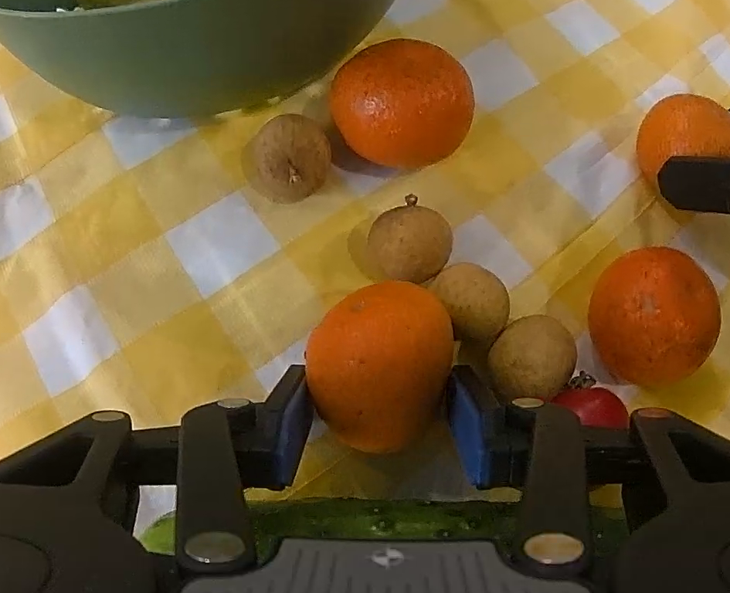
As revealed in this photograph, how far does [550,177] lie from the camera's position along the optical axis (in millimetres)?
203

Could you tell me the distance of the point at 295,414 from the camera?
125 millimetres

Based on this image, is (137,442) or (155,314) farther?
(155,314)

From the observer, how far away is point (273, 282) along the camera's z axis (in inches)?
7.26

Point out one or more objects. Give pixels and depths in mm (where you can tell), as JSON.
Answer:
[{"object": "green bowl", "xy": [199, 60], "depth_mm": 150}, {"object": "small red tomato", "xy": [589, 408]}, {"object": "orange", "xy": [377, 361], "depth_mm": 130}, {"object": "green cucumber", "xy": [369, 523], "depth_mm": 129}]

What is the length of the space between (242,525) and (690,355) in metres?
0.139

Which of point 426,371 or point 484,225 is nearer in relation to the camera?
point 426,371

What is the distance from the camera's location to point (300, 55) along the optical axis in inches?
6.79

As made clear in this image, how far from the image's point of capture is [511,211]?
0.197 metres

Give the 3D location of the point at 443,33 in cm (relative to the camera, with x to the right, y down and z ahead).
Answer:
(3.3, -11.2, 22.6)

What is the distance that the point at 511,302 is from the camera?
0.608 feet

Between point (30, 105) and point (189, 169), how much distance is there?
88 mm

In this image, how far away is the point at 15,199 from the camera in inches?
7.49

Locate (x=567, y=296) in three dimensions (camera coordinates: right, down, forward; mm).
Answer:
(68, 1, 186)

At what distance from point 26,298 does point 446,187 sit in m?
0.154

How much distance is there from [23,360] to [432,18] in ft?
0.698

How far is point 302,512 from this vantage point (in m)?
0.134

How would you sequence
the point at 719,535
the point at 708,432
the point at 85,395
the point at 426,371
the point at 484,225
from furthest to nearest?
the point at 484,225
the point at 85,395
the point at 426,371
the point at 708,432
the point at 719,535
